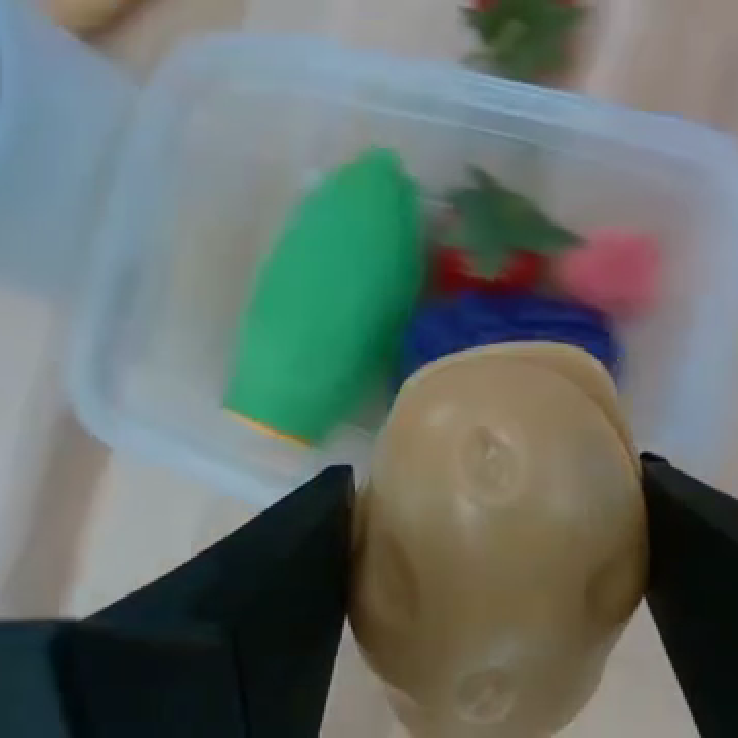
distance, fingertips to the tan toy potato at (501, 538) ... 1.0 in
